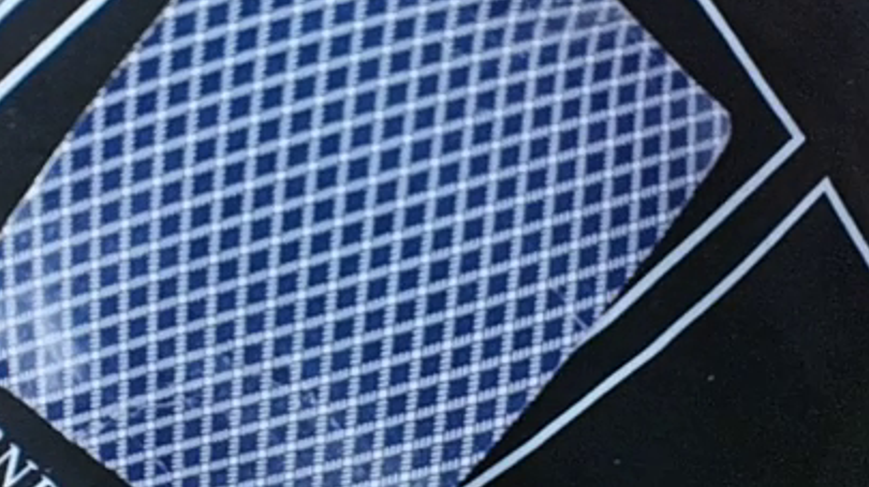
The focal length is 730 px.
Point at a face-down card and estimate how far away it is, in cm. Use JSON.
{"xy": [340, 252], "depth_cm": 8.4}
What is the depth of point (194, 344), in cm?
8.3
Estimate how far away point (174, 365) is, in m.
0.08
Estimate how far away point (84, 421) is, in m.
0.08
